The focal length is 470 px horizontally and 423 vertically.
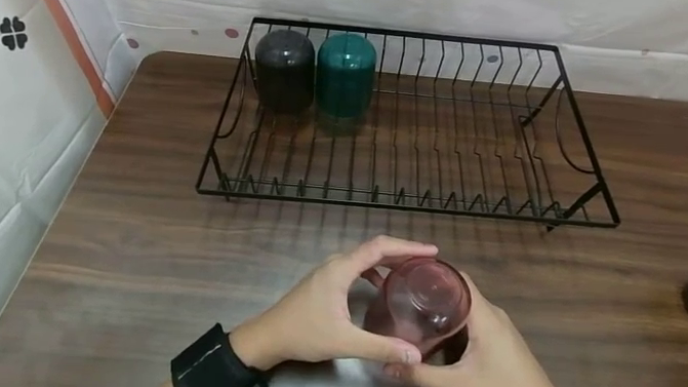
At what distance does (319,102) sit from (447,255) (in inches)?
10.20

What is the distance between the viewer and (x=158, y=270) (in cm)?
52.0

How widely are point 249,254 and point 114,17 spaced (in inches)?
16.98

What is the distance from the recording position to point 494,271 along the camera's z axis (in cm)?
54.8

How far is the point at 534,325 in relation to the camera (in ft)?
1.69

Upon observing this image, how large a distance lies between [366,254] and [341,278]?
30 millimetres

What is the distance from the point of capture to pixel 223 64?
2.246 feet

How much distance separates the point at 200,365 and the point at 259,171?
261 mm

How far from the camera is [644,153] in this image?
65.0cm

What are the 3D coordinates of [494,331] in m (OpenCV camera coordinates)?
(0.121, 0.122, 0.405)

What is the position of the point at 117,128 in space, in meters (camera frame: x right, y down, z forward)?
(-0.295, -0.094, 0.611)

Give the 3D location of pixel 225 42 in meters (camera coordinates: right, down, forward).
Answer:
(-0.170, -0.238, 0.653)

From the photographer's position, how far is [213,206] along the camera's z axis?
1.877 feet

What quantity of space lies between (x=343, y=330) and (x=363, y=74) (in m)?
0.32

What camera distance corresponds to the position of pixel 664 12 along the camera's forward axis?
1.802 ft

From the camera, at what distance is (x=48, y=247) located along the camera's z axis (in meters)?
0.53

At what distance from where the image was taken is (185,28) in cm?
64.0
